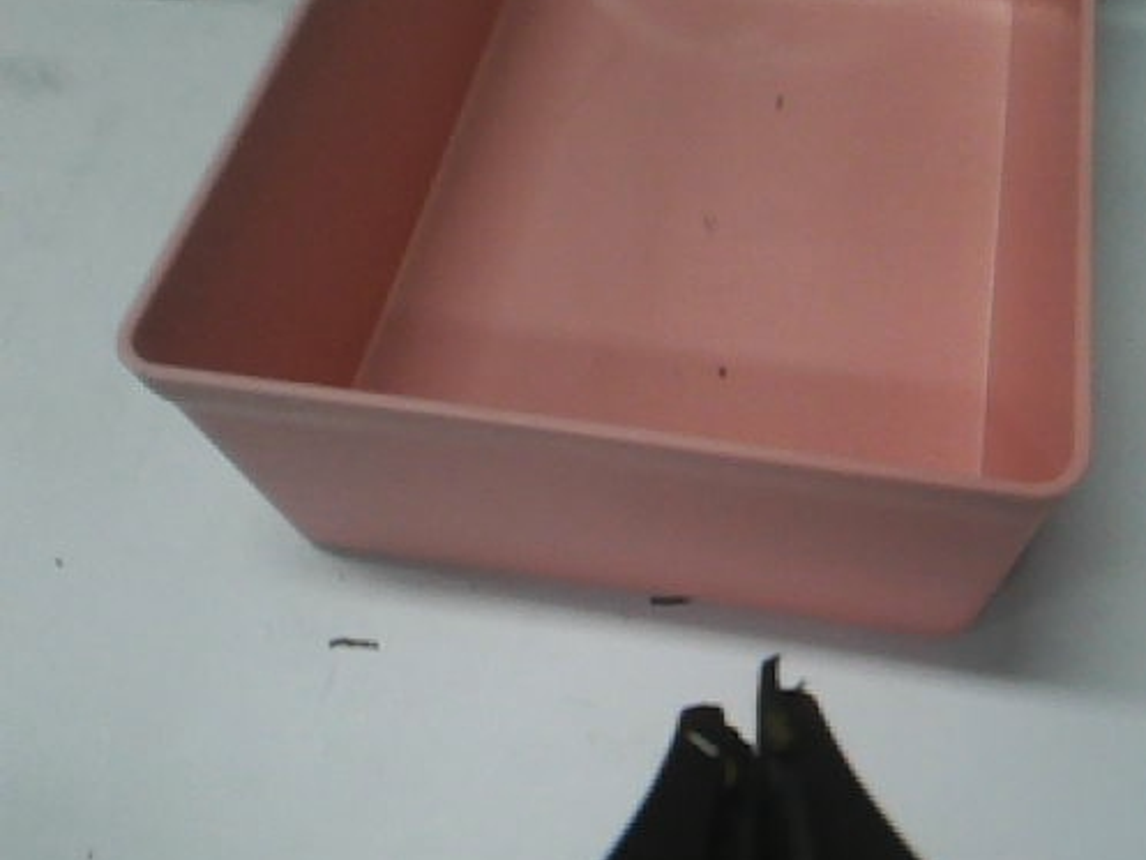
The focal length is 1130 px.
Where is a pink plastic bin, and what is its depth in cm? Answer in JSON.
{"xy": [692, 252], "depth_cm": 42.9}
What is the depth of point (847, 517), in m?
0.284
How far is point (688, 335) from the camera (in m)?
0.409
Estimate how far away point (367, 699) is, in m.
0.343
